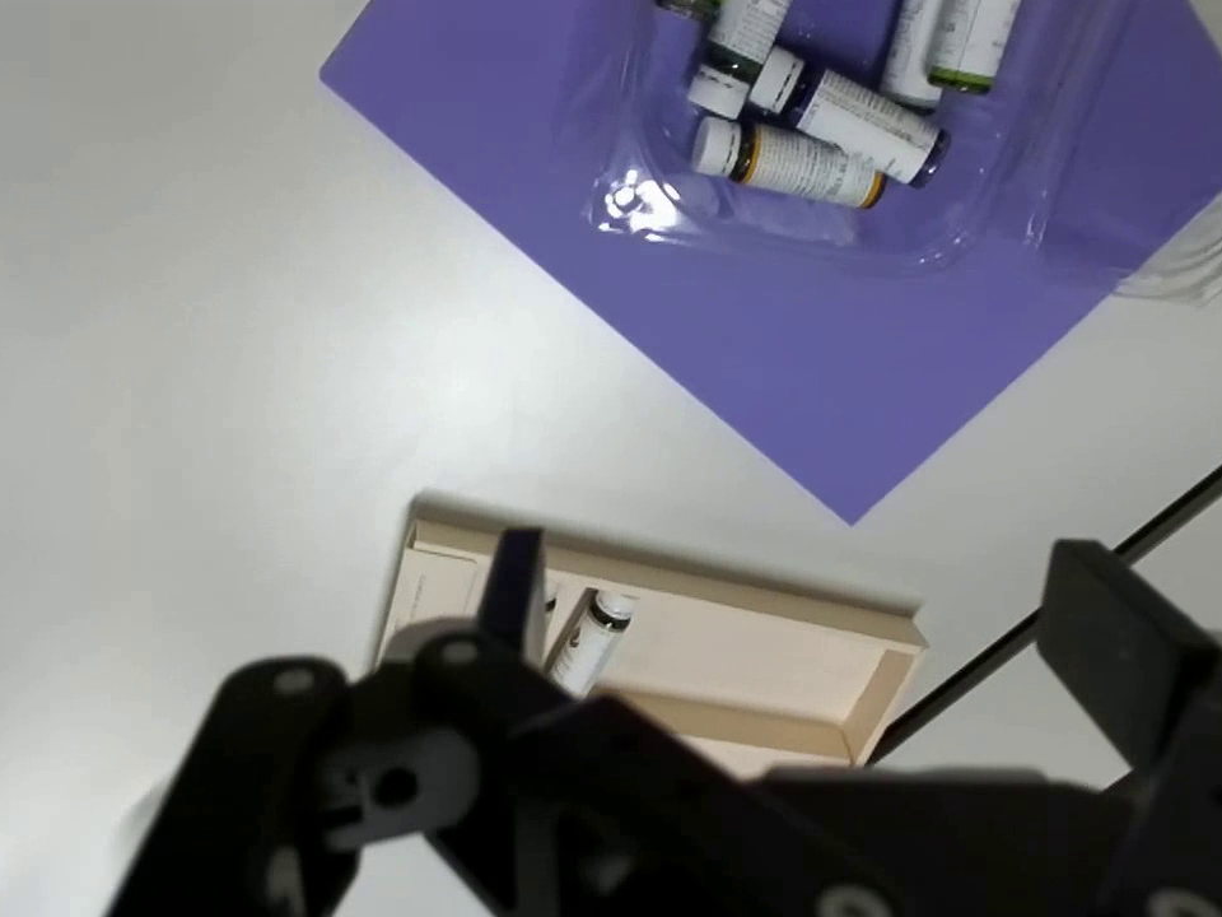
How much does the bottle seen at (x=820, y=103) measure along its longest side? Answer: 7.8 centimetres
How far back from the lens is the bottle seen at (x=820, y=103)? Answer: 35.7 centimetres
